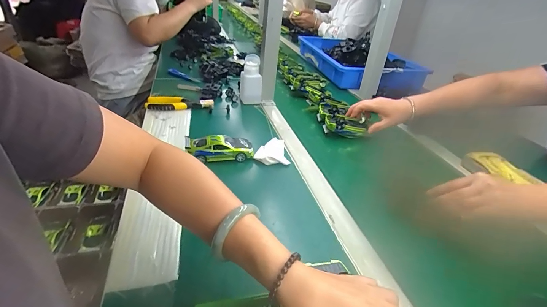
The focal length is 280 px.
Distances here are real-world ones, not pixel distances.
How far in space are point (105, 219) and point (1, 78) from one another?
0.55 meters

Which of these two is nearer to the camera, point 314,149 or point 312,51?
point 314,149

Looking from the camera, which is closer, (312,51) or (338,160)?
(338,160)

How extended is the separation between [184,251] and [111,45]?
3.385 feet

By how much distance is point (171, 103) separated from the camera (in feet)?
2.39

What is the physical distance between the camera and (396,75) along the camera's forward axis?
1.01 meters

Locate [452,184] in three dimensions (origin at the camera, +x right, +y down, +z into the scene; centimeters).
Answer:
(27.7, 4.8, 44.0)

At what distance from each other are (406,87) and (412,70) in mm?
62

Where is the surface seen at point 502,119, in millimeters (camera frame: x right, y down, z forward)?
(612, -90, 761)

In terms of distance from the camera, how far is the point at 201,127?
2.452 feet

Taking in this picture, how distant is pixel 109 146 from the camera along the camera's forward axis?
0.30 meters

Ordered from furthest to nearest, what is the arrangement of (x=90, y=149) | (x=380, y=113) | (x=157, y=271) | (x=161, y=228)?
(x=380, y=113) > (x=161, y=228) > (x=157, y=271) > (x=90, y=149)

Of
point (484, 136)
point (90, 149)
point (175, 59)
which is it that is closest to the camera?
point (90, 149)

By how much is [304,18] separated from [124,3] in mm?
958

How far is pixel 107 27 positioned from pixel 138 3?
0.16 meters

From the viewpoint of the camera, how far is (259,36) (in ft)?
5.21

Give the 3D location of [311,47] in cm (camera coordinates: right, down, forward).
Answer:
(16.3, -45.7, 122.9)

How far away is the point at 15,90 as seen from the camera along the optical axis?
213 millimetres

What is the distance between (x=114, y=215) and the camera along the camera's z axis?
26.70 inches

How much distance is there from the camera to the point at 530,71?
2.165ft

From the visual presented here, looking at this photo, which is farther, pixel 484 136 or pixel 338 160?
pixel 484 136

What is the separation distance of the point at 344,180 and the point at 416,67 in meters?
0.59

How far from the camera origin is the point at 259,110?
0.78 metres
